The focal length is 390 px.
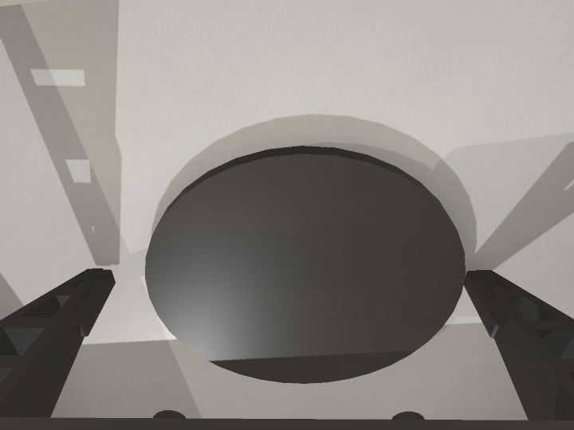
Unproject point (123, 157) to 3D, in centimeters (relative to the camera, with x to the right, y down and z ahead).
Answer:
(-3.7, -1.3, 9.0)

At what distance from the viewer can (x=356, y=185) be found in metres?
0.09

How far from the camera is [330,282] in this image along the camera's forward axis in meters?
0.11

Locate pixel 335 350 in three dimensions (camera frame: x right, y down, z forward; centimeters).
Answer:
(1.5, 4.3, 12.4)

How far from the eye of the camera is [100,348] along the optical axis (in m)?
0.13

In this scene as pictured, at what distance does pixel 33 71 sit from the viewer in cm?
7.9

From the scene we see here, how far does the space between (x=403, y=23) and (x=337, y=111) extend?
0.067 feet

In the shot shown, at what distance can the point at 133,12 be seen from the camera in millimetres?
73

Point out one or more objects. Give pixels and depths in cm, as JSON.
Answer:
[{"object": "coaster", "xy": [304, 265], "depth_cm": 10.3}, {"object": "bin", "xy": [257, 86], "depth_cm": 8.0}]

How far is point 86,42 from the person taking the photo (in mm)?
76

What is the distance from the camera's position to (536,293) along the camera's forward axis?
114 millimetres

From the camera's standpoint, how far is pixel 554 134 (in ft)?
0.28
